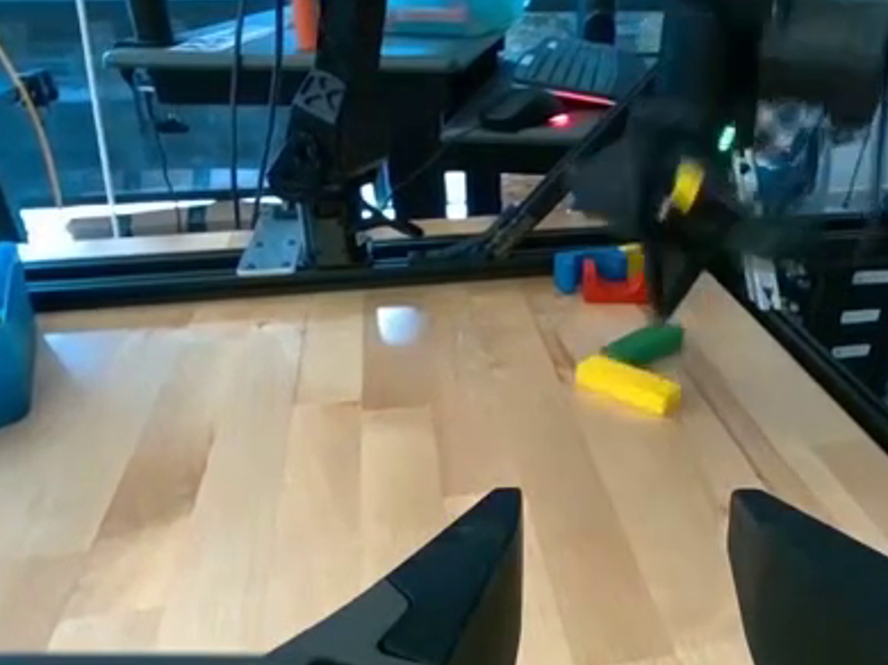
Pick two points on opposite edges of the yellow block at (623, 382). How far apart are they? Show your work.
Real size ~ 7.4 cm
Edge pixels: (580, 366), (678, 403)
Size in pixels = sqrt((678 - 580)**2 + (403 - 366)**2) = 105 px
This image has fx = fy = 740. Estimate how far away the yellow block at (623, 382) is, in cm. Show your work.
Depth = focal length * real size / size in pixels = 740 * 7.4 / 105 = 52.2 cm
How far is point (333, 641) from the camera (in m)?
0.06
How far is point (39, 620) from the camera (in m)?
0.35
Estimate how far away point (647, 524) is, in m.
0.41
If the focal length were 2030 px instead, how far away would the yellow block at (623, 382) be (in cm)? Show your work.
Depth = focal length * real size / size in pixels = 2030 * 7.4 / 105 = 143.1 cm
